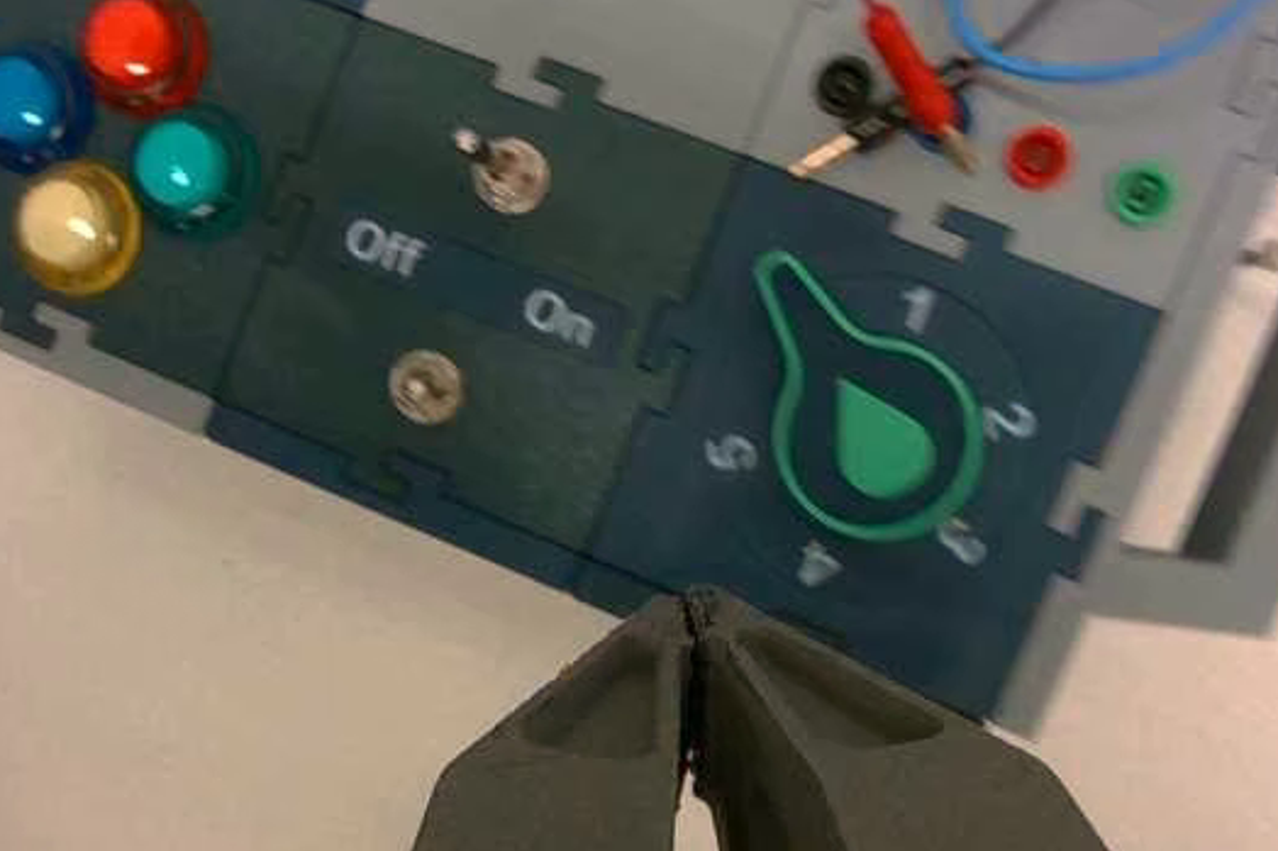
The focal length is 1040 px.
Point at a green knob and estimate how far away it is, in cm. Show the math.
Pixel: (874, 430)
Edge pixels: (777, 403), (966, 383)
Apparent span = √((966 − 777)² + (403 − 383)²) = 190 px
Real span ≈ 3.9 cm
Distance from the camera = focal length × real span ÷ apparent span = 1040 × 3.9 ÷ 190 = 21.3 cm
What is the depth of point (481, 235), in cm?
24.8
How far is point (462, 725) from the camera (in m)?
0.34
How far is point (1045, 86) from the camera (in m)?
0.23
